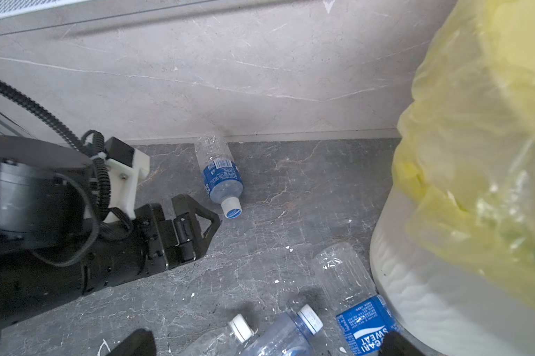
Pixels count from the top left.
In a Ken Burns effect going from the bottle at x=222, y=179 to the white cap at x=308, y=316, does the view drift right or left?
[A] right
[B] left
A

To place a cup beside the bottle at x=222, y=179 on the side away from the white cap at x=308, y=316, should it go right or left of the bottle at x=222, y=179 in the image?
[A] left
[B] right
A

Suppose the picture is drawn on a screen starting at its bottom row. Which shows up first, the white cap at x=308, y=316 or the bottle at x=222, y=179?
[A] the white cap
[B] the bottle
A

